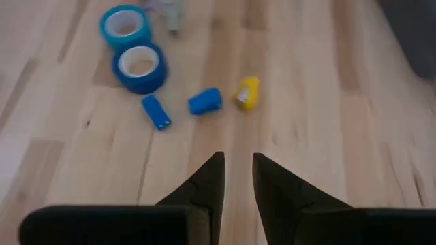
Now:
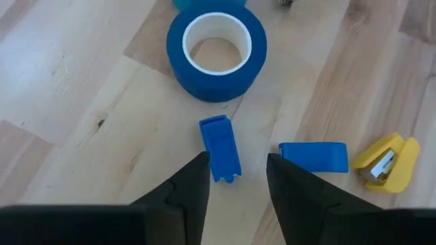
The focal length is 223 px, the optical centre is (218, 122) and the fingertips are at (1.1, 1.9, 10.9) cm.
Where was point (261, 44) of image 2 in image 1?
[162, 54]
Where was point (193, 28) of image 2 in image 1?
[126, 59]
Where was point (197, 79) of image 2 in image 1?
[134, 80]
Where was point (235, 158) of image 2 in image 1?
[164, 114]
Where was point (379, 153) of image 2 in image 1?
[240, 89]
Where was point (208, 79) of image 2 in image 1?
[140, 78]
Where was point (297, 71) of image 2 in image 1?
[191, 63]
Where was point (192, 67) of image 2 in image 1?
[130, 76]
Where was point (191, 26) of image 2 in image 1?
[124, 57]
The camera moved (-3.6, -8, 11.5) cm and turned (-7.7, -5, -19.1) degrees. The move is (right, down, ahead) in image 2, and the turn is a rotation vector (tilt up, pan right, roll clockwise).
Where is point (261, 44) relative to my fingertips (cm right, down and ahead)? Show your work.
In image 1: (162, 54)
Lens distortion: small
Corrected for the turn = (162, 54) rotated by (7.7, 5, 19.1) degrees = (211, 9)
Shift in x = 211 - 261 = -50 px
Pixels from centre = 211 - 218 = -7 px
Depth = (focal length * move right - pixels from centre * move ahead) / shift = (223 * (-3.6) - (-7) * 11.5) / (-50) = (-802.8 - (-80.5)) / (-50) = -722.3 / (-50) = 14.4 cm
Right of the camera = (x - centre x) * depth / focal length = (261 - 218) * 14.4 / 223 = 2.8 cm
Down from the camera = (y - centre y) * depth / focal length = (44 - 122) * 14.4 / 223 = -5.0 cm
Offset = (right, down, depth) - fingertips = (2.8, -5.0, 14.4) - (1.1, 1.9, 10.9) = (1.7, -6.9, 3.5) cm
Between the fingers? no
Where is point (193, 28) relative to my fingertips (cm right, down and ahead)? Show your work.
In image 1: (126, 59)
Lens distortion: small, but there's too little parallax to triangulate reliably
Depth by eye ~ 14.3 cm
Right of the camera = (x - centre x) * depth / focal length = (193 - 218) * 14.3 / 223 = -1.6 cm
Down from the camera = (y - centre y) * depth / focal length = (28 - 122) * 14.3 / 223 = -6.0 cm
Offset = (right, down, depth) - fingertips = (-1.6, -6.0, 14.3) - (1.1, 1.9, 10.9) = (-2.7, -7.9, 3.4) cm
Between the fingers? no
